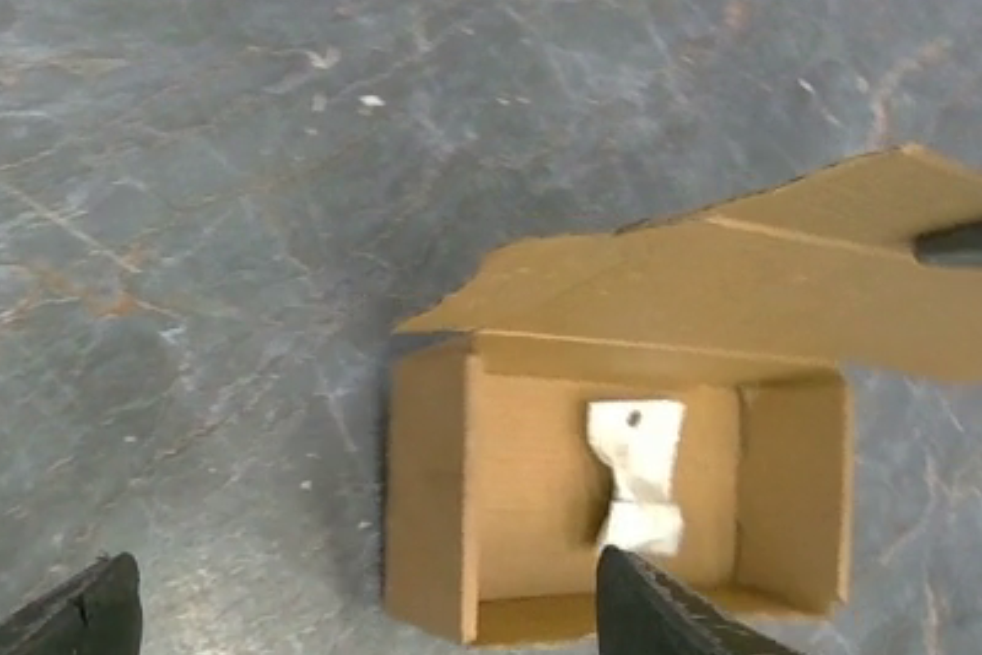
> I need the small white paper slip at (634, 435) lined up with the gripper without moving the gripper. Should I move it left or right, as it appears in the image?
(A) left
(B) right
A
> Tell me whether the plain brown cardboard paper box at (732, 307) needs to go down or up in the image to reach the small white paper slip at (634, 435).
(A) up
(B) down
B
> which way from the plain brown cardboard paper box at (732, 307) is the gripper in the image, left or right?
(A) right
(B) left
B
